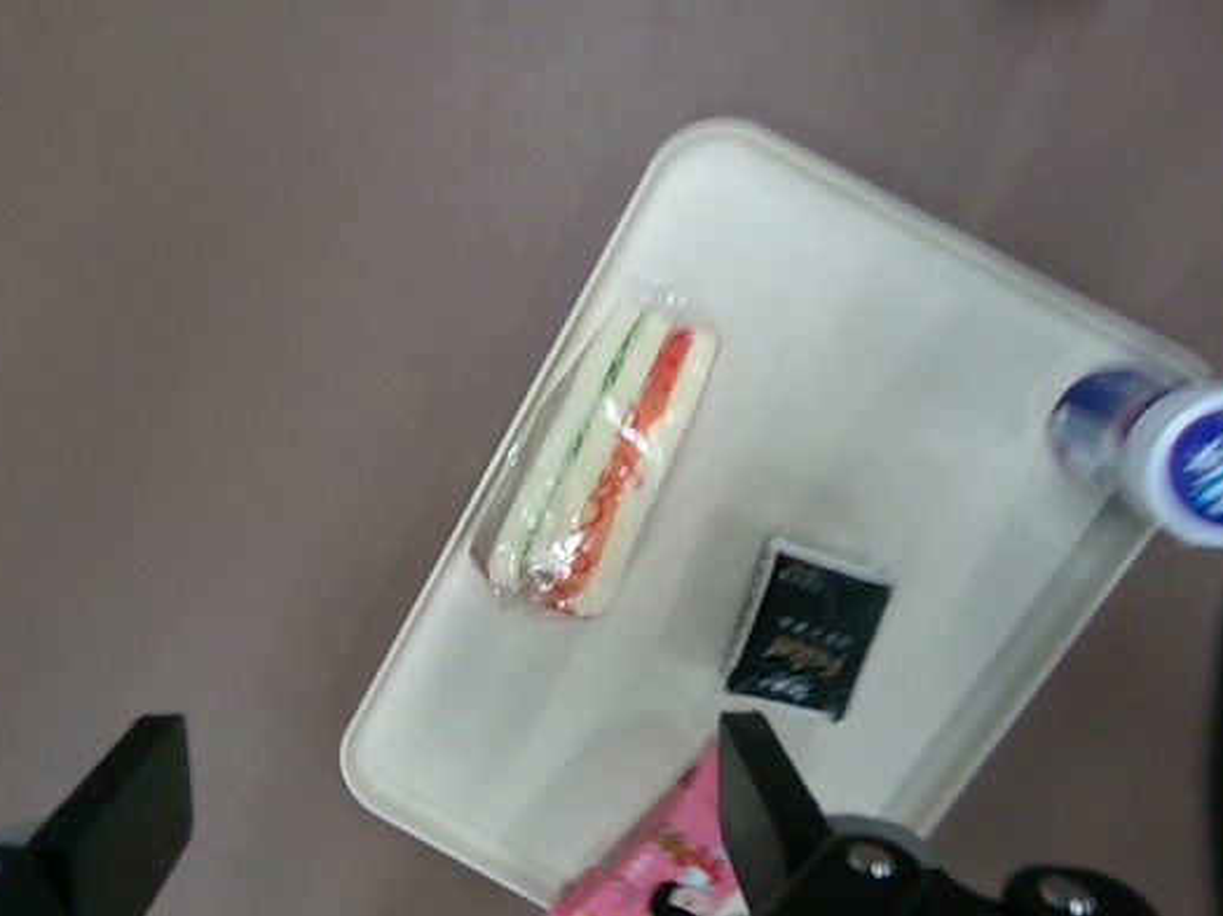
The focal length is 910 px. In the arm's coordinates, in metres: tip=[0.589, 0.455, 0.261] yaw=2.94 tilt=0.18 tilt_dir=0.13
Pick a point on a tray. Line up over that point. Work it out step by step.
Tray: at (896, 361)
Going straight down, the gripper lands at: (579, 458)
Gap right in the image ≈ 0.131 m
Gap up in the image ≈ 0.027 m
Image right, in the arm's axes = (cos(yaw), sin(yaw)) = (cos(2.94), sin(2.94)) = (-0.980, 0.200)
Image up, in the arm's axes = (-sin(yaw), cos(yaw)) = (-0.200, -0.980)
Move = gap right × image right + gap up × image up = 0.131 × (-0.980, 0.200) + 0.027 × (-0.200, -0.980) = (-0.134, 0.000) m
Goal = tip + move = (0.589, 0.455) + (-0.134, 0.000) = (0.455, 0.455) m
Distance to move = √((-0.134)² + 0.000²) = 0.134 m
Lined up before the move (within 0.02 m)? 0.134 ≥ 0.02, so no
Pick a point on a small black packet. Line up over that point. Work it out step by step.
Small black packet: at (802, 643)
Going straight down, the gripper lands at: (579, 458)
Gap right in the image ≈ 0.093 m
Gap up in the image ≈ -0.093 m
Image right, in the arm's axes = (cos(yaw), sin(yaw)) = (cos(2.94), sin(2.94)) = (-0.980, 0.200)
Image up, in the arm's axes = (-sin(yaw), cos(yaw)) = (-0.200, -0.980)
Move = gap right × image right + gap up × image up = 0.093 × (-0.980, 0.200) + (-0.093) × (-0.200, -0.980) = (-0.073, 0.110) m
Goal = tip + move = (0.589, 0.455) + (-0.073, 0.110) = (0.516, 0.565) m
Distance to move = √((-0.073)² + 0.110²) = 0.132 m
Lined up before the move (within 0.02 m)? 0.132 ≥ 0.02, so no
